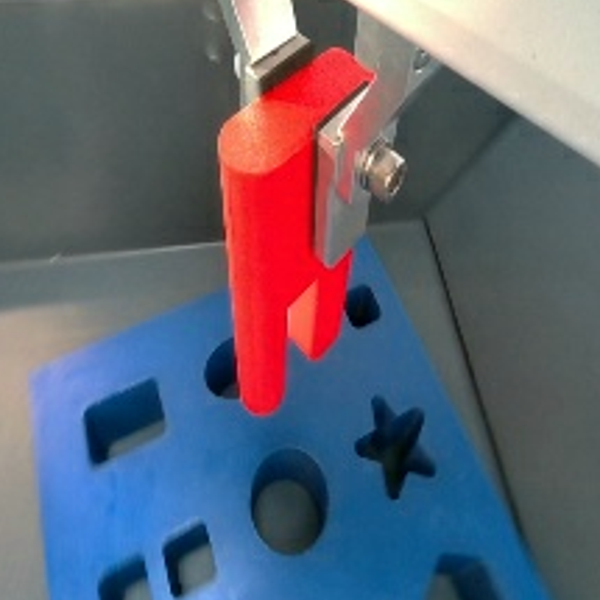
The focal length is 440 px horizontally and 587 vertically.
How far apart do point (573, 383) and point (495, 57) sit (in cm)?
26.4

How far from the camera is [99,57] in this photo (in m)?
0.275

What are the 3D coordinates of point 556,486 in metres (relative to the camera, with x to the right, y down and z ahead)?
(0.159, 0.087, 0.273)

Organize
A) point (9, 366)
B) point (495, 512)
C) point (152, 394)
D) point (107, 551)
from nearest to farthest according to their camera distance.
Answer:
point (107, 551) → point (495, 512) → point (152, 394) → point (9, 366)

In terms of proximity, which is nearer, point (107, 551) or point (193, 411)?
point (107, 551)

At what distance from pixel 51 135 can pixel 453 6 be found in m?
0.304

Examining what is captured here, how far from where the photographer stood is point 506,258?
32.6 cm

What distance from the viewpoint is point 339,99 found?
128mm

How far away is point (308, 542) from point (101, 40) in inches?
10.69

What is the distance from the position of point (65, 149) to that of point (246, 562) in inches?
9.50

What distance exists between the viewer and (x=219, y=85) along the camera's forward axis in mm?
298

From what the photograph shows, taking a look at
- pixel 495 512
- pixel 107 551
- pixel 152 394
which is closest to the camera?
pixel 107 551

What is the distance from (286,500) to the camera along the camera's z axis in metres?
0.281

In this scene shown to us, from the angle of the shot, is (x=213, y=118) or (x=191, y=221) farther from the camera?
(x=191, y=221)

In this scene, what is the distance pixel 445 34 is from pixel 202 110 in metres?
0.261

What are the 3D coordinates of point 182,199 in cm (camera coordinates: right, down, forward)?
(-9.2, -5.9, 33.7)

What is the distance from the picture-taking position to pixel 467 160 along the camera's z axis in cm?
36.2

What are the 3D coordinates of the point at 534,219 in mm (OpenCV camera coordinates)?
(169, -44, 317)

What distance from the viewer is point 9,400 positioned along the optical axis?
29.3cm

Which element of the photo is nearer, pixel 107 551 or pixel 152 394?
pixel 107 551

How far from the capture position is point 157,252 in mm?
353

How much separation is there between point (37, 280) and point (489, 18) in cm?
35.7

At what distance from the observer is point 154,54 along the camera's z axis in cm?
28.1
